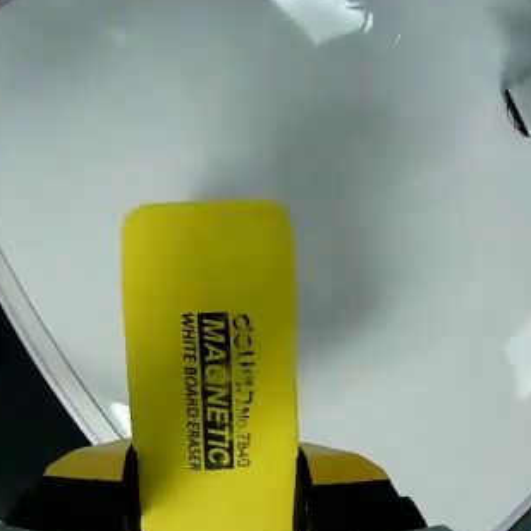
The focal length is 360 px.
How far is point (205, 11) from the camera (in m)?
0.178
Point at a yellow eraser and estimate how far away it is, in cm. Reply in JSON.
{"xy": [210, 265], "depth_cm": 9.1}
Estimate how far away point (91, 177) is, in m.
0.182
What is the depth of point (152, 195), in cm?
18.1
